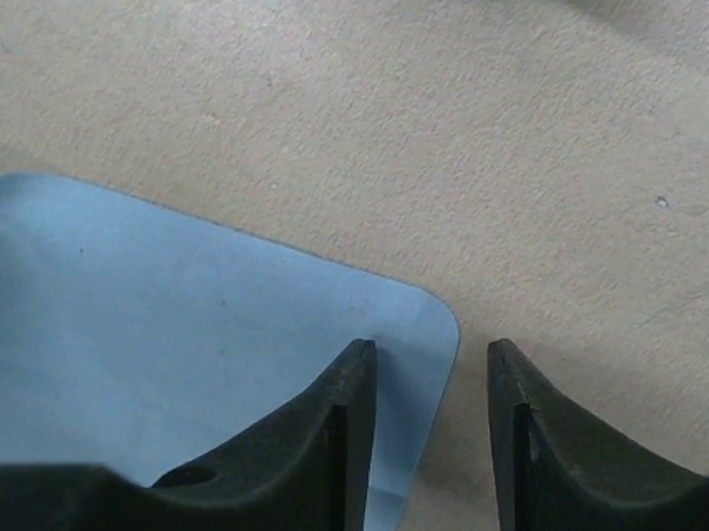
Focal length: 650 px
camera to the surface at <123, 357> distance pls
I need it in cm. approx. 16.8cm
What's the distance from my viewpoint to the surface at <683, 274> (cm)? approx. 13.7cm
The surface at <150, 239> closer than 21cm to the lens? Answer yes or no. yes
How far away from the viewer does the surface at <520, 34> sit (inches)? approx. 5.3in
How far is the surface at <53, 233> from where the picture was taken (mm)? approx. 165mm
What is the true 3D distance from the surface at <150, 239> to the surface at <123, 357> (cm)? approx. 3.1cm
